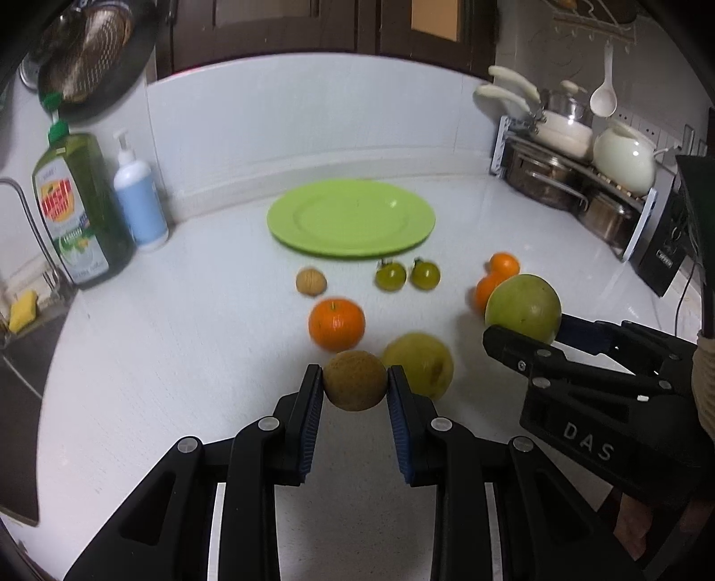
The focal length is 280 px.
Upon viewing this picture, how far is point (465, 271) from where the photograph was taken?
0.29 meters

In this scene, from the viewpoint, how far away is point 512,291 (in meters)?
0.14

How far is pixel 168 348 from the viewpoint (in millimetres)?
204

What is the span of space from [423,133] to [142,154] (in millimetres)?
525

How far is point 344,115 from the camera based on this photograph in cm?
39.5

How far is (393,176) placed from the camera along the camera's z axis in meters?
0.50

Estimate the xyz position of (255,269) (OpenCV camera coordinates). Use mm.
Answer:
(-108, -37, 284)

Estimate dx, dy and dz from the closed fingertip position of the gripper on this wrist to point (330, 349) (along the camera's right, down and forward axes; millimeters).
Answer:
(-18, -1, 70)

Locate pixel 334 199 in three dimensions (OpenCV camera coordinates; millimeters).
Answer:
(-31, -157, 396)

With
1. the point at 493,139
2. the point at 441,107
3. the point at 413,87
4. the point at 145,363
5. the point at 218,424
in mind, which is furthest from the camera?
the point at 493,139

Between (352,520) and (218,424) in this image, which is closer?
(352,520)

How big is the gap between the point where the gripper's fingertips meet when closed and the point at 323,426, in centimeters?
6.2

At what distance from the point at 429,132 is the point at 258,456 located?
1.979 feet

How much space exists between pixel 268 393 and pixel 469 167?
0.64 metres

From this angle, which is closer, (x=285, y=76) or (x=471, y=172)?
(x=285, y=76)

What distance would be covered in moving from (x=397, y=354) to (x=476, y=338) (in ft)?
0.33

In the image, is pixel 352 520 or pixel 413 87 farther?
pixel 413 87

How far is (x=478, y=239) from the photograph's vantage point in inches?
13.49

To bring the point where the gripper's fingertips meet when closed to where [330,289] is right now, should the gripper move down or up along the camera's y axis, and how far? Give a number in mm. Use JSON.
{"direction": "up", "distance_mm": 49}

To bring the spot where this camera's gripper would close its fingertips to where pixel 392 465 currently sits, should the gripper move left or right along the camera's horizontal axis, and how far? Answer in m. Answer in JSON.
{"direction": "right", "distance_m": 0.024}

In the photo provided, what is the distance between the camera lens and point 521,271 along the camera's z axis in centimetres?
29.6

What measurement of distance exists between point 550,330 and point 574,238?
0.42m

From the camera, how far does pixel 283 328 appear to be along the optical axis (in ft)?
0.74

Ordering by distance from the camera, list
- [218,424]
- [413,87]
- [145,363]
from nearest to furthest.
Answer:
[218,424]
[145,363]
[413,87]

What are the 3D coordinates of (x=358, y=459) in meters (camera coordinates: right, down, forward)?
(0.002, 0.096, 0.151)

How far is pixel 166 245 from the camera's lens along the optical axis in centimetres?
33.1

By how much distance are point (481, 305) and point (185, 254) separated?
35.2 centimetres
